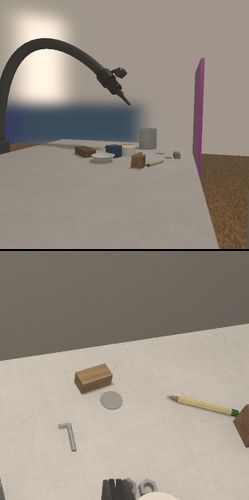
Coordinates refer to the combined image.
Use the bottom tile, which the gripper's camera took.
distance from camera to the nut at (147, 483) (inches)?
13.3 inches.
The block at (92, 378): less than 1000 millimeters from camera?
Yes.
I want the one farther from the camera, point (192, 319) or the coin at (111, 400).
Point (192, 319).
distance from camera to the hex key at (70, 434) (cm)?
35.8 centimeters.
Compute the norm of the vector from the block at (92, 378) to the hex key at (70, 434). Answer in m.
0.072 meters.
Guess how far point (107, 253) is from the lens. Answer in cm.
67.8 centimeters.
